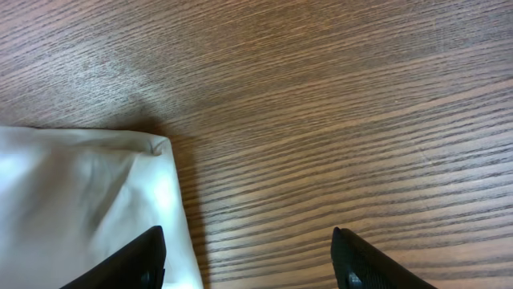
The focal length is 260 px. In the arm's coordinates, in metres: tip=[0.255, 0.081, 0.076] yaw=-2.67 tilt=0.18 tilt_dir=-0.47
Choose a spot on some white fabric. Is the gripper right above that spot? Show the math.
White fabric: at (90, 189)
Where the gripper would land: (268, 158)
Error right in the image ≈ -0.134 m
Error up in the image ≈ -0.028 m
Image right, in the arm's axes = (cos(yaw), sin(yaw)) = (cos(-2.67), sin(-2.67)) = (-0.891, -0.454)
Image up, in the arm's axes = (-sin(yaw), cos(yaw)) = (0.454, -0.891)
Move = error right × image right + error up × image up = -0.134 × (-0.891, -0.454) + (-0.028) × (0.454, -0.891) = (0.107, 0.086) m
Target = tip + move = (0.255, 0.081) + (0.107, 0.086) = (0.362, 0.167) m
Distance to move = √(0.107² + 0.086²) = 0.137 m
Lined up (within 0.02 m)? 0.137 ≥ 0.02, so no
